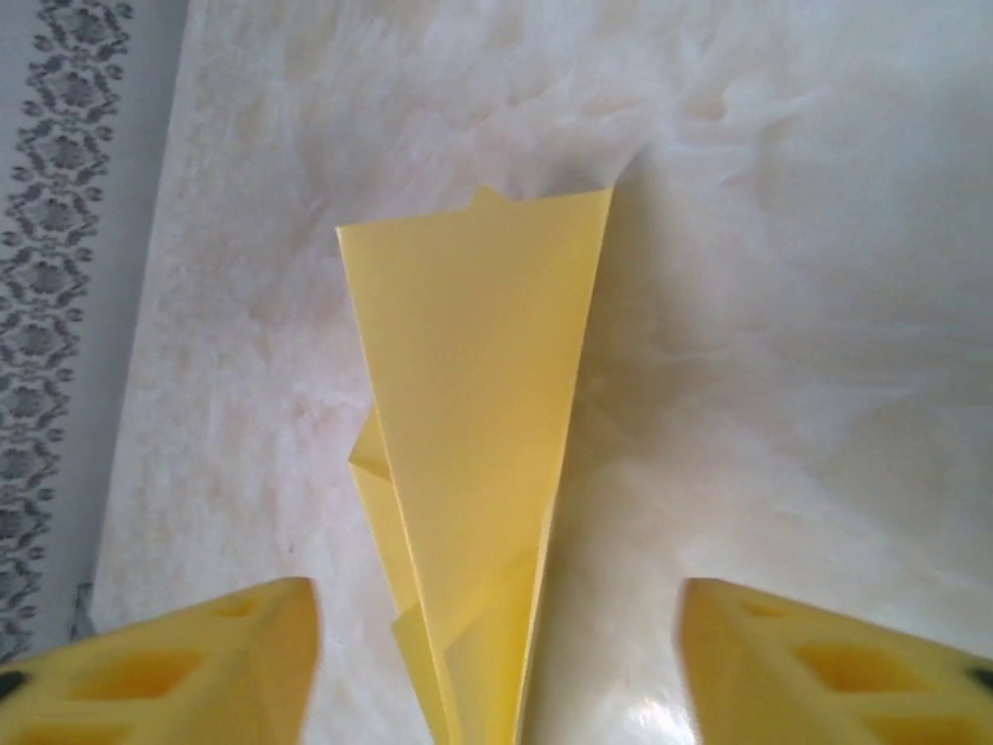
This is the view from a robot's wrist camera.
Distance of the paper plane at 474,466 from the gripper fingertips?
My estimate: 6.2 centimetres.

